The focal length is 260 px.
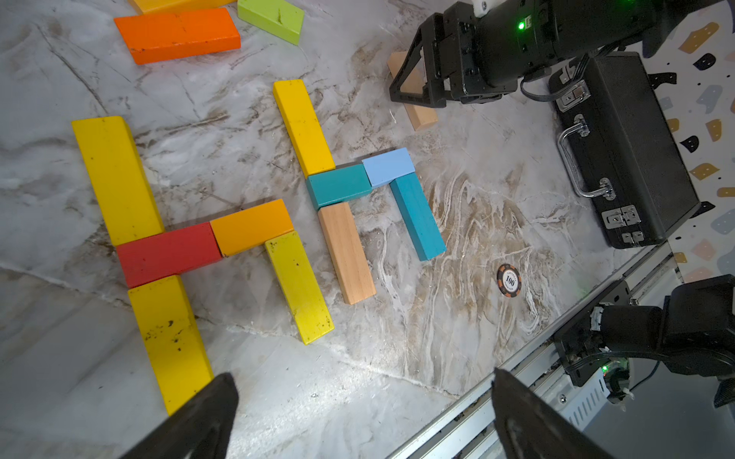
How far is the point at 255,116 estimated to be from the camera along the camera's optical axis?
249 millimetres

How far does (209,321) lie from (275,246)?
0.074 meters

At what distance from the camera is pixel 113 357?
7.11 inches

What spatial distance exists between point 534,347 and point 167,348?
0.393 metres

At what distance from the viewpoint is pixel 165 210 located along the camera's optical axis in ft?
0.679

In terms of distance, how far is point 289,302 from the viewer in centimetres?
21.7

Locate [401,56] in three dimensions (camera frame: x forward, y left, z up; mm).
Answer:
(313, -47, 207)

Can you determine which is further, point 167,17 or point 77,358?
point 167,17

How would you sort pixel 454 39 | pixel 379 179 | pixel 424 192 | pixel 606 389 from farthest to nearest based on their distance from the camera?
pixel 606 389 → pixel 424 192 → pixel 379 179 → pixel 454 39

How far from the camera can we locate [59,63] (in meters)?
0.199

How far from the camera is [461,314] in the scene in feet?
0.976

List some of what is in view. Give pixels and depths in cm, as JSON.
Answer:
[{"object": "black case", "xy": [620, 146], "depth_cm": 38.9}, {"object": "orange bar", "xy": [179, 33], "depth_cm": 22.3}, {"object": "poker chip", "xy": [509, 280], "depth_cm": 33.3}]

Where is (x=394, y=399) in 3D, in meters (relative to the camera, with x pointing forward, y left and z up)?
(0.251, -0.031, -0.146)

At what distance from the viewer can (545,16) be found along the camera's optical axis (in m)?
0.184

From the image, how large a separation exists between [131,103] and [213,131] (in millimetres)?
61

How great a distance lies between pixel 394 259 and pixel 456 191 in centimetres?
12.5

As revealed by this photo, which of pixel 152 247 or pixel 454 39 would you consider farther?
pixel 454 39

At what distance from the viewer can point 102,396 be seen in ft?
0.574
